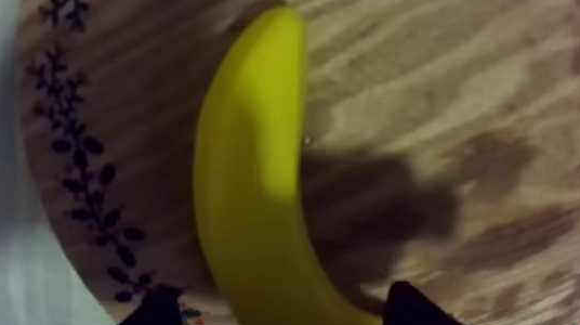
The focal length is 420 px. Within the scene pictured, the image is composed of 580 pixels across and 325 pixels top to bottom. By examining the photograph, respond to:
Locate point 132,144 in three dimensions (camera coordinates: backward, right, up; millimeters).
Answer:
(-132, -52, 6)

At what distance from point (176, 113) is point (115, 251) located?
6.0 centimetres

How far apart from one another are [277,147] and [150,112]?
0.144ft

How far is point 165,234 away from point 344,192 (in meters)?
0.065

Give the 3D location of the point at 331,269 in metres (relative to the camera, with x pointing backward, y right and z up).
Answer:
(-0.155, 0.016, -0.040)

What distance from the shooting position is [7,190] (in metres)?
0.147

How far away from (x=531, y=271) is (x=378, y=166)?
0.303 feet

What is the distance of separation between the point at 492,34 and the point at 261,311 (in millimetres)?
120

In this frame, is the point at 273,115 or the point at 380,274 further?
the point at 380,274

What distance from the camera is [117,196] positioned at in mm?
138

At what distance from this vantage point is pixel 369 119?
0.436ft

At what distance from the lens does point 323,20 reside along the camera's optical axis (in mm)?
120

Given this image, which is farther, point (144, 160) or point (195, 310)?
point (195, 310)

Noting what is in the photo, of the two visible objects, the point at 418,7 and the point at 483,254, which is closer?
the point at 418,7

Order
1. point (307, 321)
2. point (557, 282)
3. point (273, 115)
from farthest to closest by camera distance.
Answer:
point (557, 282) → point (307, 321) → point (273, 115)

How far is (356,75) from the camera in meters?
0.127

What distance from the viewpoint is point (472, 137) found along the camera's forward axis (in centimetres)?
13.6

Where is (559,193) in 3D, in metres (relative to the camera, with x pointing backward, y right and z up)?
(-0.144, 0.110, -0.012)

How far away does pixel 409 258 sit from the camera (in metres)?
0.154

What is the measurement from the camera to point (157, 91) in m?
0.126

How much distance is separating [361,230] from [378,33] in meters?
0.069

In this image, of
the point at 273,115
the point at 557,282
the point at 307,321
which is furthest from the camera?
the point at 557,282

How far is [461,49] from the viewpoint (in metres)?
0.124
